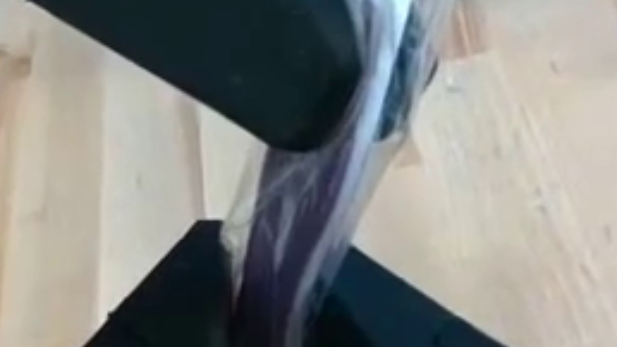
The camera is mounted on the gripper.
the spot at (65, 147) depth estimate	13.9 inches
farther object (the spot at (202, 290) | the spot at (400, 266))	The spot at (400, 266)
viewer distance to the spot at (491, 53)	13.0 inches
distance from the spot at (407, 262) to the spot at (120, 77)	6.8 inches
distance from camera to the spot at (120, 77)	14.7 inches
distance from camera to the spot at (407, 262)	11.1 inches
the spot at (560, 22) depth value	13.0 inches
